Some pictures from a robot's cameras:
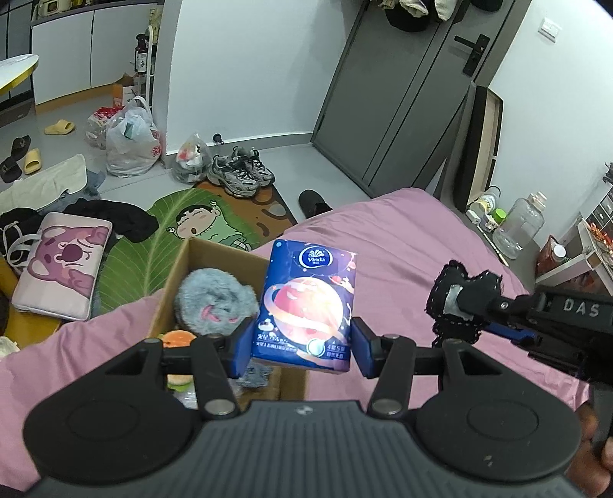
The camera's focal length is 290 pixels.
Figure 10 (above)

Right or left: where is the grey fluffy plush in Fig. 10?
left
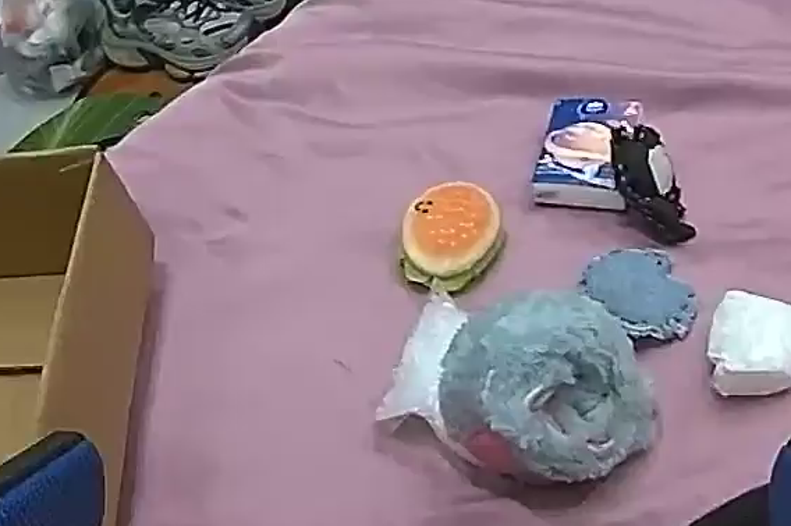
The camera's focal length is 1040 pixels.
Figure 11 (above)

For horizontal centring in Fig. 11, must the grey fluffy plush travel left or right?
left
